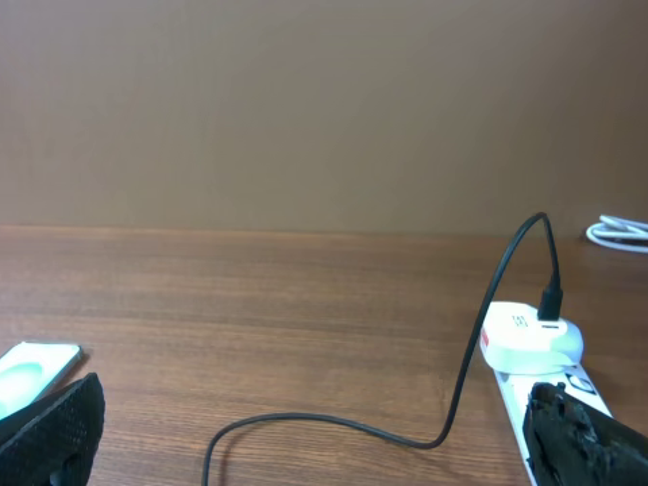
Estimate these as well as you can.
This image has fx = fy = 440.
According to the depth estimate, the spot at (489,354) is 0.342 m from the camera.
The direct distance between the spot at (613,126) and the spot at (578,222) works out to 0.133 m.
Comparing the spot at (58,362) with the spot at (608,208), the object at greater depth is the spot at (608,208).
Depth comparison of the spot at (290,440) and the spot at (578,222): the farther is the spot at (578,222).
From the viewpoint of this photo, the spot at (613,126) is 0.555 m away.
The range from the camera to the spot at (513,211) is 0.615 m.
